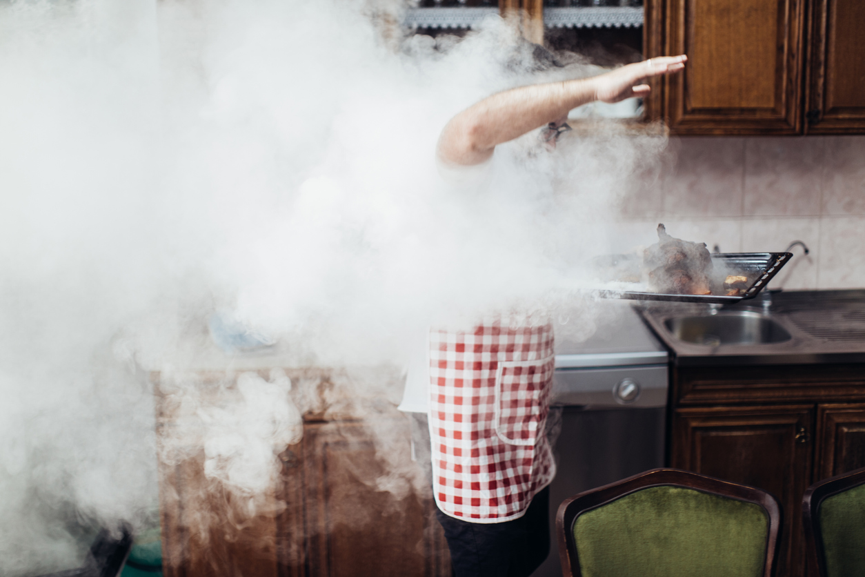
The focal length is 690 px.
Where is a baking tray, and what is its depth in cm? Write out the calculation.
Position in the image: (721, 270)
Endpoints: (599, 296), (792, 256)
Span in pixels = sqrt((792 - 599)**2 + (296 - 256)**2) = 197 px
Actual span ~ 37.5 cm
Distance from the camera = focal length * actual span / span in pixels = 690 * 37.5 / 197 = 131.3 cm
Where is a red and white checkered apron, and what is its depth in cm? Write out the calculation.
Position in the image: (490, 419)
Endpoints: (484, 522), (494, 323)
Span in pixels = sqrt((494 - 484)**2 + (522 - 323)**2) = 199 px
Actual span ~ 36.0 cm
Distance from the camera = focal length * actual span / span in pixels = 690 * 36.0 / 199 = 124.8 cm
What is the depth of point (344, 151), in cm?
138.6
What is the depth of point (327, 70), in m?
1.44
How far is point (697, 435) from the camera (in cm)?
174.8
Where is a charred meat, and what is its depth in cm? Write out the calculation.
Position in the image: (677, 266)
Endpoints: (645, 250), (708, 280)
Span in pixels = sqrt((708 - 645)**2 + (280 - 250)**2) = 70 px
Actual span ~ 12.6 cm
Distance from the camera = focal length * actual span / span in pixels = 690 * 12.6 / 70 = 124.2 cm
